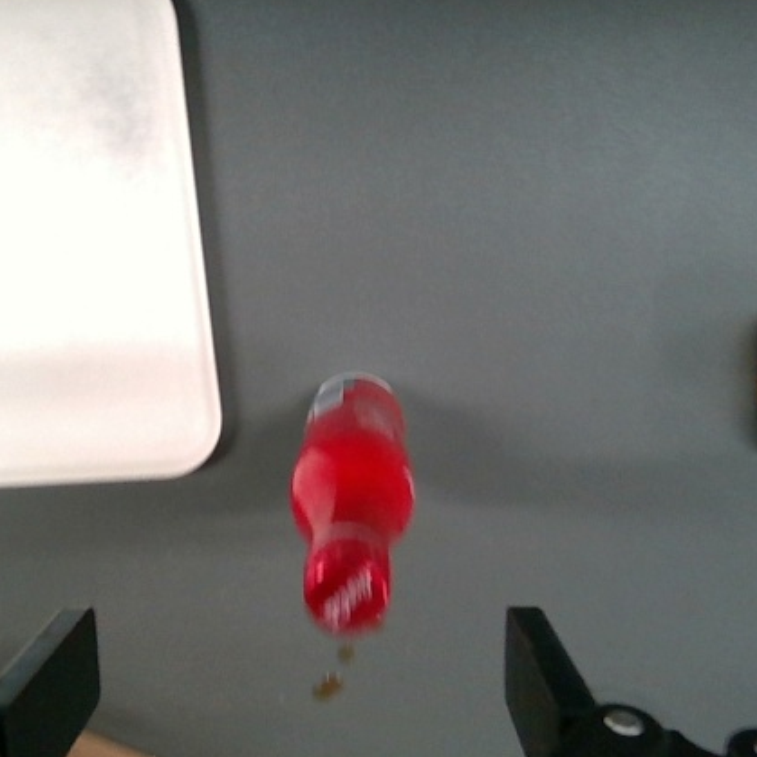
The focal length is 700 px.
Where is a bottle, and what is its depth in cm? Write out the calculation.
Location: (351, 494)
Opposite edges: (291, 504), (412, 504)
Size in pixels = 412 - 291 = 121 px
Actual size ≈ 4.7 cm
Depth = focal length · actual size / size in pixels = 700 · 4.7 / 121 = 27.2 cm
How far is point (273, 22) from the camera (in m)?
0.341
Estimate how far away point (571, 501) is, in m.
0.401
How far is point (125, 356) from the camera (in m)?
0.383
